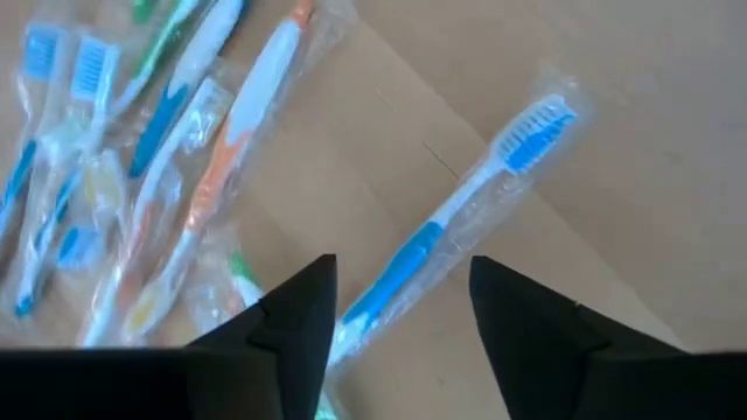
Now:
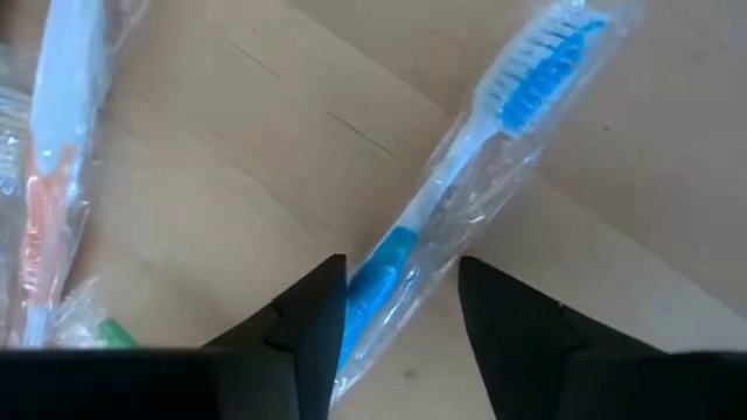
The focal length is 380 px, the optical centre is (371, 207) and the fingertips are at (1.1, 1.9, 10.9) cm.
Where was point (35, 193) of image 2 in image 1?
[218, 156]
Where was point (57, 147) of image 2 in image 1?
[241, 130]
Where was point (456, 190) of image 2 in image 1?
[474, 202]
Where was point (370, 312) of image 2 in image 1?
[405, 276]
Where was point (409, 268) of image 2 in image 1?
[436, 250]
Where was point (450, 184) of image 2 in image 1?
[468, 198]
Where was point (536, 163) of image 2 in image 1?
[528, 193]
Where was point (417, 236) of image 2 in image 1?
[443, 229]
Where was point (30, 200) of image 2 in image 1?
[214, 160]
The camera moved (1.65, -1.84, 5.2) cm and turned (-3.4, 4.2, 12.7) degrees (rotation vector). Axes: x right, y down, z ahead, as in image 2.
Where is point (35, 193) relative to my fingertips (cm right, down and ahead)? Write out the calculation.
In image 1: (218, 156)
Lens distortion: small
With the camera's turn undone = (218, 156) rotated by (3.4, -4.2, -12.7) degrees = (173, 171)
Shift in x = 173 − 35 = 138 px
Pixels from centre = 173 − 371 = -198 px
Depth = (focal length × move right − pixels from centre × move ahead) / shift = (380 × 1.65 − (-198) × 5.2) / 138 = (627 − (-1029.6)) / 138 = 1656.6 / 138 = 12.0 cm
Right of the camera ≈ -10.8 cm
Down from the camera ≈ -0.5 cm
From the fingertips = (right, down, depth) − fingertips = (-10.8, -0.5, 12.0) − (1.1, 1.9, 10.9) = (-11.9, -2.4, 1.1) cm
If I closed now, would that point be between the fingertips? no
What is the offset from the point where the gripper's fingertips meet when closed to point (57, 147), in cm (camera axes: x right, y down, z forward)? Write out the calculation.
In image 1: (241, 130)
Lens distortion: small
With the camera's turn undone = (241, 130) rotated by (3.4, -4.2, -12.7) degrees = (190, 139)
Shift in x = 190 − 57 = 133 px
Pixels from centre = 190 − 371 = -181 px
Depth = (focal length × move right − pixels from centre × move ahead) / shift = (380 × 1.65 − (-181) × 5.2) / 133 = (627 − (-941.2)) / 133 = 1568.2 / 133 = 11.8 cm
Right of the camera ≈ -9.9 cm
Down from the camera ≈ -1.9 cm
From the fingertips = (right, down, depth) − fingertips = (-9.9, -1.9, 11.8) − (1.1, 1.9, 10.9) = (-11.0, -3.8, 0.9) cm
If I closed now, would that point be between the fingertips? no
